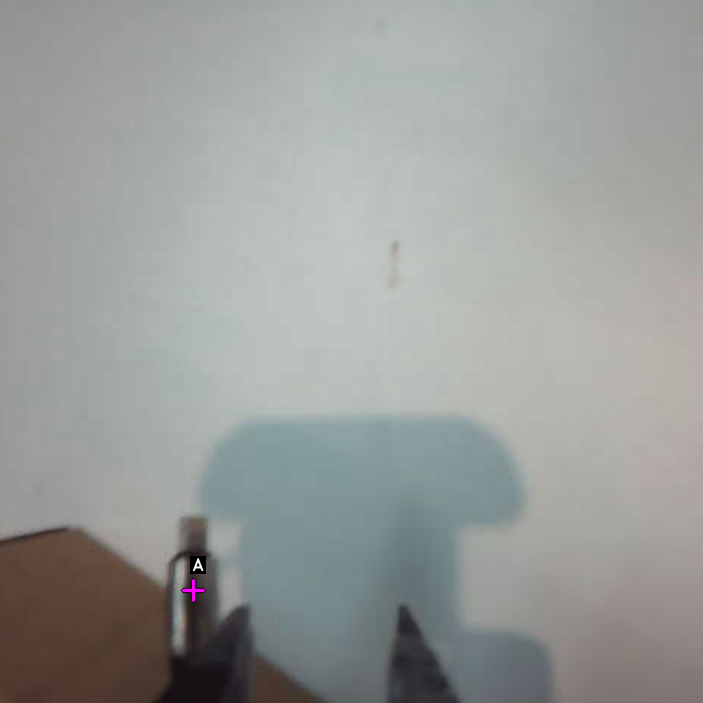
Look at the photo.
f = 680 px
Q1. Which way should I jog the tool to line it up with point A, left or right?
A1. left

